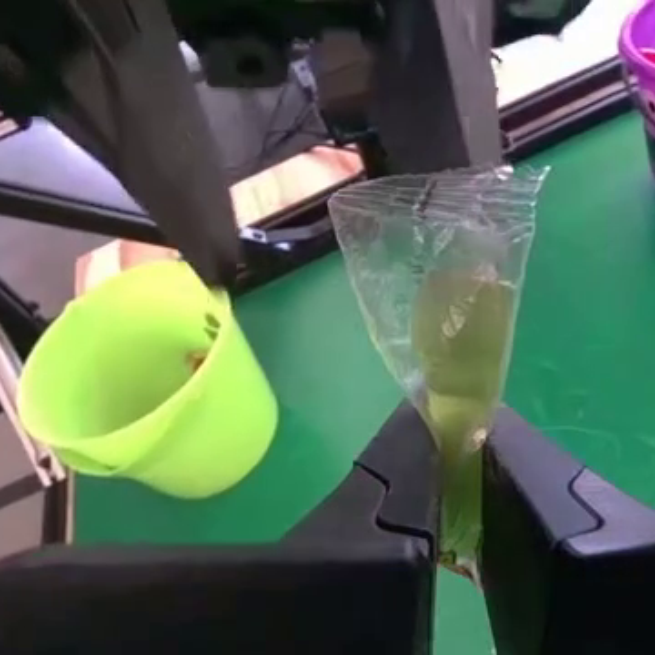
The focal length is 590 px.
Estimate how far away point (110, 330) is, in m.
0.43
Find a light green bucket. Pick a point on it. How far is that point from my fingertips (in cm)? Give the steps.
Where the fingertips would meet: pixel (466, 426), depth ≈ 10.9 cm
Light green bucket: pixel (159, 424), depth ≈ 33.3 cm
Ahead = object depth − fingertip depth = 33.3 − 10.9 = 22.4 cm
Right of the fingertips ≈ -15.1 cm
Down from the fingertips ≈ 3.7 cm
Straight-line distance = √(ahead² + right² + down²) = √(22.4² + (-15.1)² + 3.7²) = 27.3 cm
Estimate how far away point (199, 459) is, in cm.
37.9
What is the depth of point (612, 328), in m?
0.42
